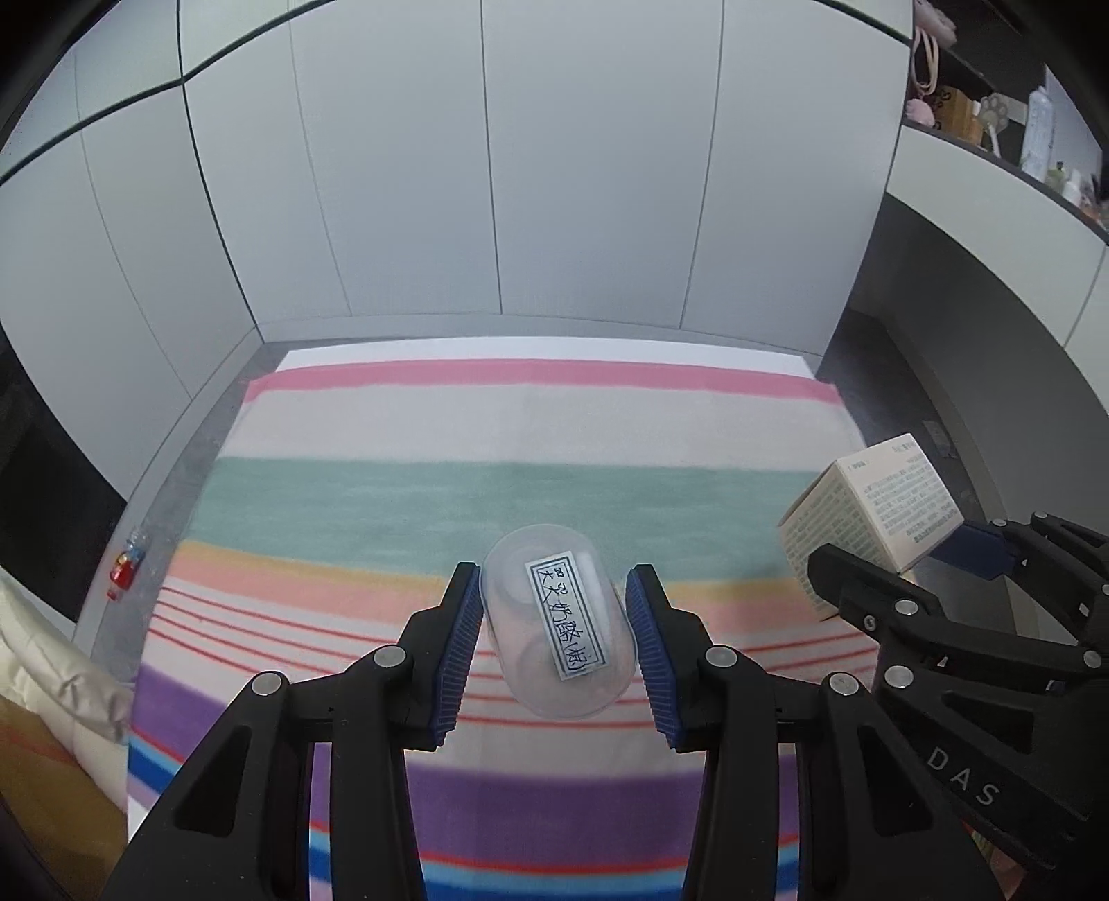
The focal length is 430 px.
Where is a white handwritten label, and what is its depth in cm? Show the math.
Location: (556, 583)
Edge pixels: (543, 622), (589, 608)
Span in the image = sqrt((589 - 543)**2 + (622 - 608)**2) = 48 px
Real span ~ 1.3 cm
Distance from the camera = focal length * real span / span in the image = 430 * 1.3 / 48 = 11.6 cm
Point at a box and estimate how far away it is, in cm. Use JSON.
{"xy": [879, 502], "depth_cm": 10.6}
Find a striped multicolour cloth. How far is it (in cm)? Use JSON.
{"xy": [382, 467], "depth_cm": 29.0}
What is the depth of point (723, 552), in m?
0.247
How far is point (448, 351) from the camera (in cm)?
37.2
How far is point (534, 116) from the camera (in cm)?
66.0
